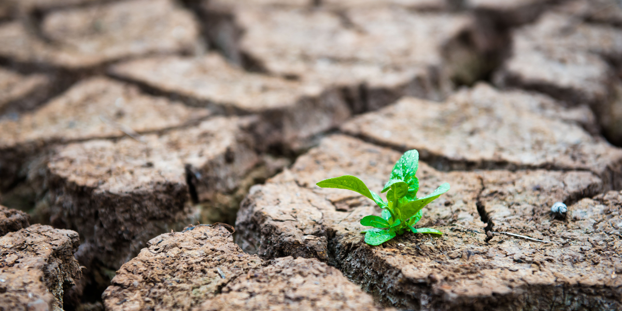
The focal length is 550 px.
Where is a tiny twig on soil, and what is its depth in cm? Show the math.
Location: (525, 237)
Endpoints: (495, 232), (551, 242)
Apparent size = sqrt((551 - 495)**2 + (242 - 232)**2) = 57 px
True size ~ 2.5 cm
Depth = focal length * true size / apparent size = 550 * 2.5 / 57 = 24.1 cm
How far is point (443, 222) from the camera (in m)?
0.249
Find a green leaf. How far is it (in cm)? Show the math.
Location: (352, 186)
Endpoints: (322, 180), (386, 204)
Apparent size = sqrt((386 - 322)**2 + (204 - 180)**2) = 68 px
True size ~ 2.9 cm
Depth = focal length * true size / apparent size = 550 * 2.9 / 68 = 23.5 cm
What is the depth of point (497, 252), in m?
0.232
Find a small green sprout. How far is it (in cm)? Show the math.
Location: (396, 197)
Endpoints: (317, 184), (448, 188)
Apparent size = sqrt((448 - 317)**2 + (188 - 184)**2) = 131 px
True size ~ 5.5 cm
Depth = focal length * true size / apparent size = 550 * 5.5 / 131 = 23.1 cm
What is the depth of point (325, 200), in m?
0.270
